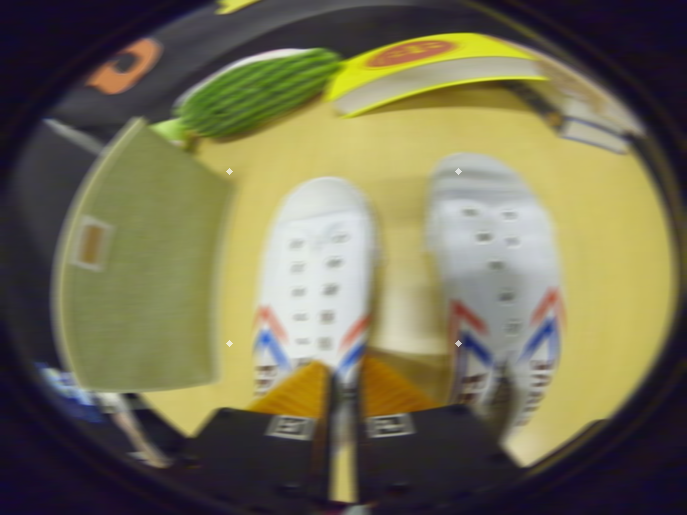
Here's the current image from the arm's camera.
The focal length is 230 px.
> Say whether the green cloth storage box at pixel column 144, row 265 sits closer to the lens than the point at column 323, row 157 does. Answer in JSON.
{"result": true}
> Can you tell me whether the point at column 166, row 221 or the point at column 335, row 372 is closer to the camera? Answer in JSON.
{"result": "point at column 335, row 372"}
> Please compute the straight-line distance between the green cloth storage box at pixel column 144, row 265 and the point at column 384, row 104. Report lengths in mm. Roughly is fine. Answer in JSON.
{"result_mm": 323}
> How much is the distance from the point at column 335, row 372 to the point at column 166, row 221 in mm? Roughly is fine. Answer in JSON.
{"result_mm": 200}
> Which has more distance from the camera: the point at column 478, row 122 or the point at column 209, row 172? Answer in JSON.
{"result": "point at column 209, row 172"}
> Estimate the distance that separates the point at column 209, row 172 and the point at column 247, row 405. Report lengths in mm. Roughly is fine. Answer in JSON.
{"result_mm": 288}
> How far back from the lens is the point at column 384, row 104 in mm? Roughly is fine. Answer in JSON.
{"result_mm": 220}
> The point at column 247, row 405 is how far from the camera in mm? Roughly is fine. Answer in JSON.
{"result_mm": 166}
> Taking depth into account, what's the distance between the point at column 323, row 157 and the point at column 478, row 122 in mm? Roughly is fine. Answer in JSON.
{"result_mm": 178}
